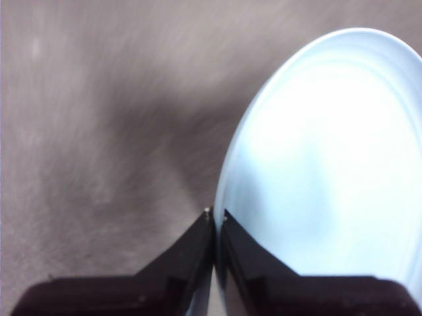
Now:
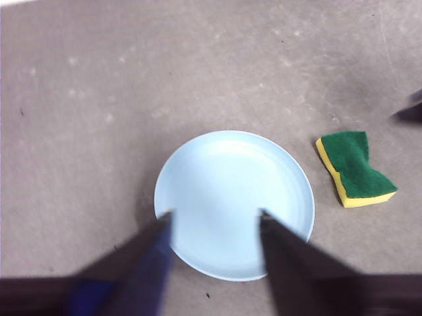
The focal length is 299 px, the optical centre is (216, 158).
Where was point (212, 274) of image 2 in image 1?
out of view
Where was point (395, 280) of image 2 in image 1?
on the gripper
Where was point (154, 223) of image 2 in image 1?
on the gripper
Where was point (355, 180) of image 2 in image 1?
out of view
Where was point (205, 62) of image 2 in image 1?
out of view
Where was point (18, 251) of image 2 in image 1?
out of view
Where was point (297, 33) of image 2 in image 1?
out of view
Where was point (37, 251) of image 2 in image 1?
out of view
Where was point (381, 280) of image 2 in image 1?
on the gripper
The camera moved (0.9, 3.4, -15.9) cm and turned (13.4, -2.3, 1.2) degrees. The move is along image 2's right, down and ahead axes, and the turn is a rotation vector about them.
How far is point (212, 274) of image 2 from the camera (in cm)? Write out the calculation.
In image 1: out of view, so can't triangulate
Estimated depth ≈ 33.8 cm
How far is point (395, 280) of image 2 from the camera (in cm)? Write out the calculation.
In image 1: it moves with the camera, so can't triangulate
Estimated depth ≈ 5.6 cm
